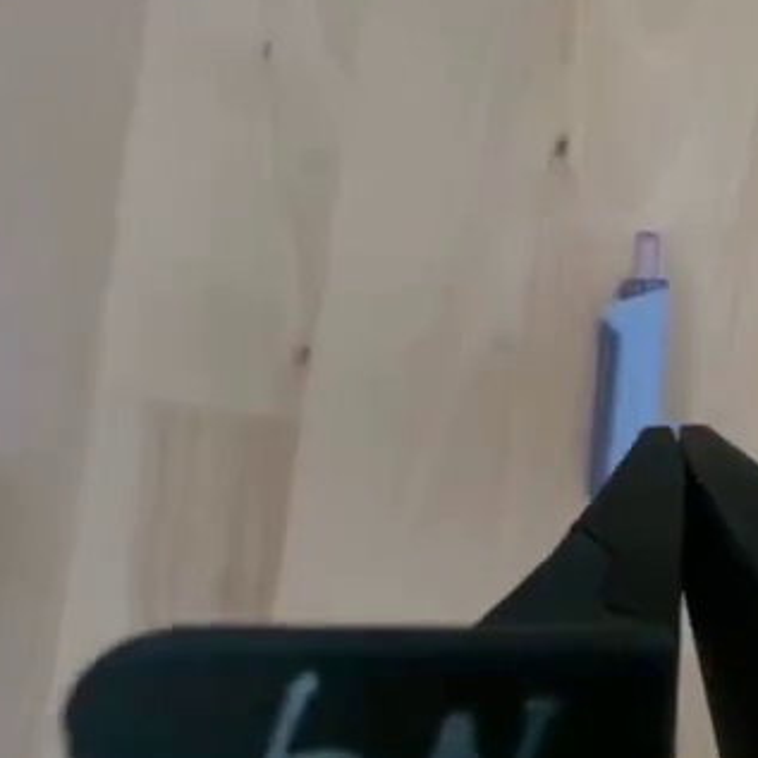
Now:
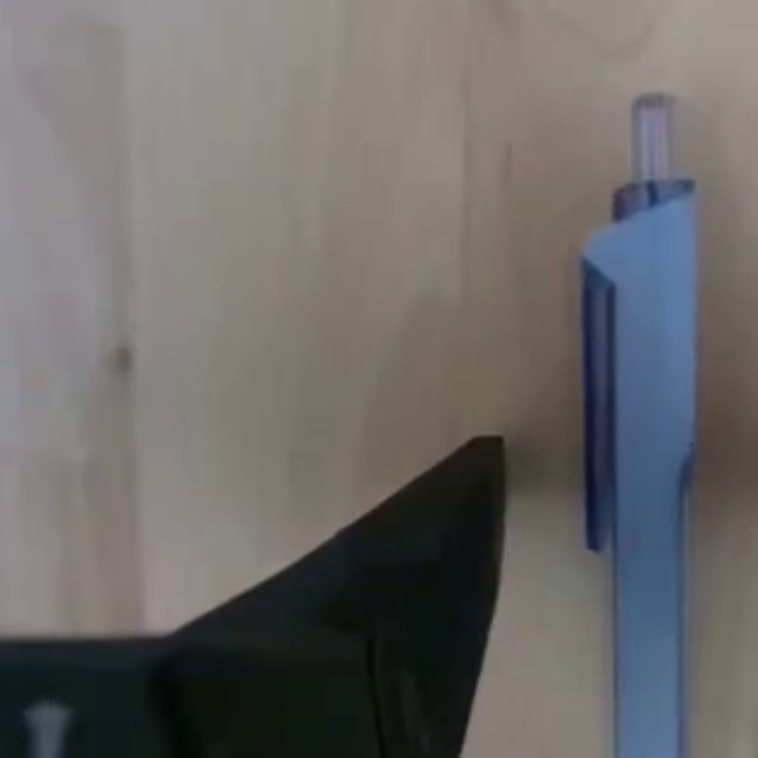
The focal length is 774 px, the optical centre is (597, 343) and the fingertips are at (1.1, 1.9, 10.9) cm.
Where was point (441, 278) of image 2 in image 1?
[508, 326]
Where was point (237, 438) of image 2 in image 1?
[370, 414]
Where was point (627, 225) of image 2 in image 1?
[628, 302]
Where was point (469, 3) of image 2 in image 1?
[546, 172]
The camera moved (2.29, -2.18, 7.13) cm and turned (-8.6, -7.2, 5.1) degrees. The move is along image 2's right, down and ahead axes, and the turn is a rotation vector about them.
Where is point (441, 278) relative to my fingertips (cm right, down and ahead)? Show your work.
Match in image 1: (508, 326)
Lens distortion: small
With the camera's turn undone = (508, 326) rotated by (8.6, 7.2, -5.1) degrees = (599, 213)
Parallax in x = 599 - 441 = 158 px
Pixels from centre = 599 - 597 = 2 px
Depth = (focal length * move right - pixels from centre * move ahead) / parallax = (774 * 2.29 - 2 * 7.13) / 158 = (1772.46 - 14.26) / 158 = 1758.2 / 158 = 11.1 cm
Right of the camera = (x - centre x) * depth / focal length = (441 - 597) * 11.1 / 774 = -2.2 cm
Down from the camera = (y - centre y) * depth / focal length = (278 - 343) * 11.1 / 774 = -0.9 cm
From the fingertips = (right, down, depth) - fingertips = (-2.2, -0.9, 11.1) - (1.1, 1.9, 10.9) = (-3.3, -2.8, 0.2) cm
Is that point where the fingertips would close? no
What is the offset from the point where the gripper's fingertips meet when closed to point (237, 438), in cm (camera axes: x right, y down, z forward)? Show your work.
Match in image 1: (370, 414)
Lens distortion: small
With the camera's turn undone = (370, 414) rotated by (8.6, 7.2, -5.1) degrees = (475, 312)
Parallax in x = 475 - 237 = 238 px
Pixels from centre = 475 - 597 = -122 px
Depth = (focal length * move right - pixels from centre * move ahead) / parallax = (774 * 2.29 - (-122) * 7.13) / 238 = (1772.46 - (-869.86)) / 238 = 2642.32 / 238 = 11.1 cm
Right of the camera = (x - centre x) * depth / focal length = (237 - 597) * 11.1 / 774 = -5.2 cm
Down from the camera = (y - centre y) * depth / focal length = (438 - 343) * 11.1 / 774 = 1.4 cm
From the fingertips = (right, down, depth) - fingertips = (-5.2, 1.4, 11.1) - (1.1, 1.9, 10.9) = (-6.3, -0.5, 0.2) cm
Is that point where the fingertips would close? no
